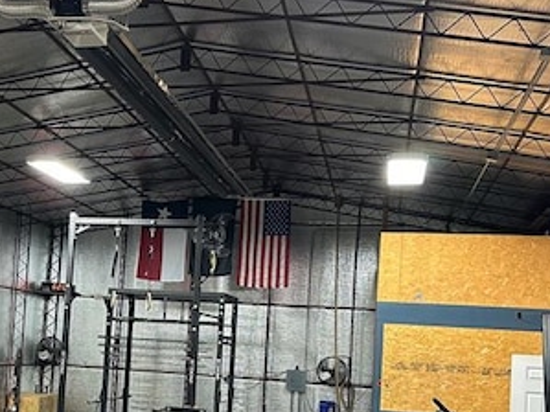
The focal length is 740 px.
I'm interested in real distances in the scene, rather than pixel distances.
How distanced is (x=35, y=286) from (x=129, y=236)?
2263 mm

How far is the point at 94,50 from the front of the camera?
18.8 feet

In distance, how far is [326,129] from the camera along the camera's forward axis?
11012mm

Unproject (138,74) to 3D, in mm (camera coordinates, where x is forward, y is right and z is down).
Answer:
(6329, -1158, -1106)

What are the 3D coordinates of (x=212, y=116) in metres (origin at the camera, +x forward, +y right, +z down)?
(11.14, -0.94, -1.30)

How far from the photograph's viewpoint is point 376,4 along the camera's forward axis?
678cm

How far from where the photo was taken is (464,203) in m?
13.9

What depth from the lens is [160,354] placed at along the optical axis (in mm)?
14855

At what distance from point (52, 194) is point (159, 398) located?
467 cm

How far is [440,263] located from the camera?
35.6ft

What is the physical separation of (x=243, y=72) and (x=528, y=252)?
4.71 metres

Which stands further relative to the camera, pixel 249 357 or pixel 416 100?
pixel 249 357

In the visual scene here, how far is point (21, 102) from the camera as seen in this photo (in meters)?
9.24

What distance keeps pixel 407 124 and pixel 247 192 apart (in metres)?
3.10

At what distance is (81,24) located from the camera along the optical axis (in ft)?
16.8

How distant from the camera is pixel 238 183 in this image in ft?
36.8

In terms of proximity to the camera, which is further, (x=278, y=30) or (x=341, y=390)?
(x=341, y=390)

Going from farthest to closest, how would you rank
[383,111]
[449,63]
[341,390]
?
1. [341,390]
2. [383,111]
3. [449,63]

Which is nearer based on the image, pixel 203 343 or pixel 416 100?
pixel 416 100

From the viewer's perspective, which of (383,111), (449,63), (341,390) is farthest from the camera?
(341,390)

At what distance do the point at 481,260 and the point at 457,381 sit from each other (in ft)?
5.64

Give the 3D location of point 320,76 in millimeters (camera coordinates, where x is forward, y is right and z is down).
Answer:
(8862, 491, -1453)

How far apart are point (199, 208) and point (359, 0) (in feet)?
25.2
